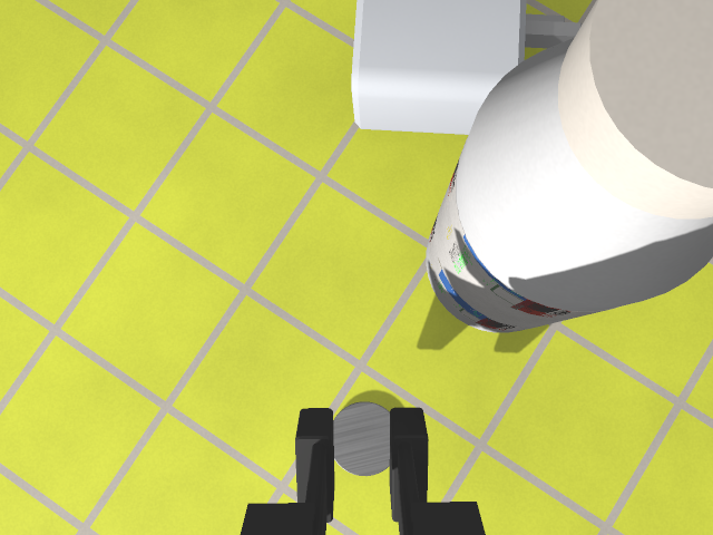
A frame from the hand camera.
> How far do the fingertips need to slide left or right to match up with the plug? Give it in inches.
right: 0.8 inches
> how far is the plug off the gripper line vertically in the hand cam
Give it in inches.
up: 3.8 inches
> Is my end effector aligned on the spot at pixel [509, 498] inside 0.8 inches? Reply YES or NO.
NO
> Can you tell me how I should move the hand, sideways, vertically and forward or back, to get to the bottle? Give it in inches.
right: 1.0 inches; up: 3.1 inches; back: 2.6 inches
> How far do I shift left or right to line up with the spot at pixel [492, 30]? Give it in inches.
right: 1.4 inches
> Which way should the end effector shift to line up with the spot at pixel [52, 212], left or right?
left
